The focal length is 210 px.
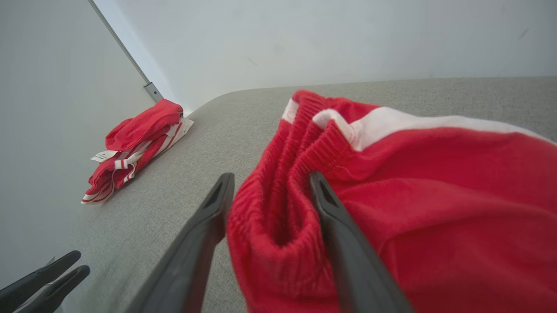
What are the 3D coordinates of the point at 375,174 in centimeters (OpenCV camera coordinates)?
(5.5, 0.1, 12.4)

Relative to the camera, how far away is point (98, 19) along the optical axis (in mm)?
752

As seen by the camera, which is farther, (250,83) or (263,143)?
(250,83)

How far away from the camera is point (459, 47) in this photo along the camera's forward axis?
0.347m

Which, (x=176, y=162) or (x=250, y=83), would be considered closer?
(x=176, y=162)

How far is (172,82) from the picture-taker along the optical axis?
91.3cm

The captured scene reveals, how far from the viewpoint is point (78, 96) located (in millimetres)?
742

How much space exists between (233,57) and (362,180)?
658 millimetres

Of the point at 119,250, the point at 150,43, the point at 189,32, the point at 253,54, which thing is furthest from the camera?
the point at 150,43

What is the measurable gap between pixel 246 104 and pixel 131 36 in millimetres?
858

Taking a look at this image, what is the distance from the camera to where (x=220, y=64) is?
689 millimetres

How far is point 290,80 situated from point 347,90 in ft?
1.068

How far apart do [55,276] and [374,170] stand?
29.6cm

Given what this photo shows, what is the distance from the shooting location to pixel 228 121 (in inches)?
13.68

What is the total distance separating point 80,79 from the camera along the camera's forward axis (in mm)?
740

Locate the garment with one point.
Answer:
(435, 196)

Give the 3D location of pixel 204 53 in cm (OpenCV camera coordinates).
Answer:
(-25.1, -39.7, 69.7)

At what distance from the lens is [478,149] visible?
11.5 centimetres
